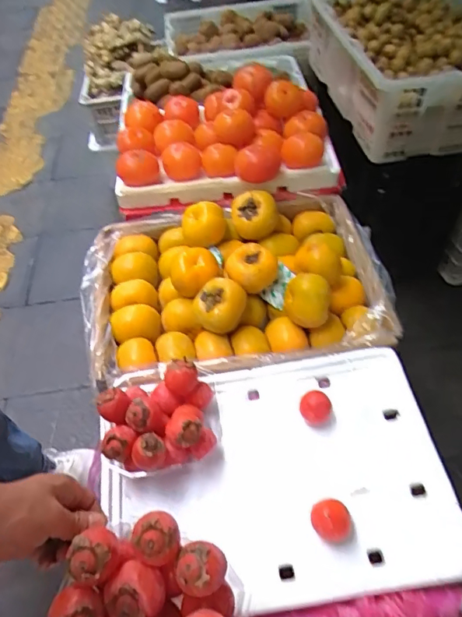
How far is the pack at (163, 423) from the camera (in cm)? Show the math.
Edge pixels: (96, 402), (210, 402)
Physical size ~ 14.8 cm
Size in the image = 210 - 96 = 114 px
Focal length ~ 480 px
Depth = focal length * physical size / size in the image = 480 * 14.8 / 114 = 62.3 cm
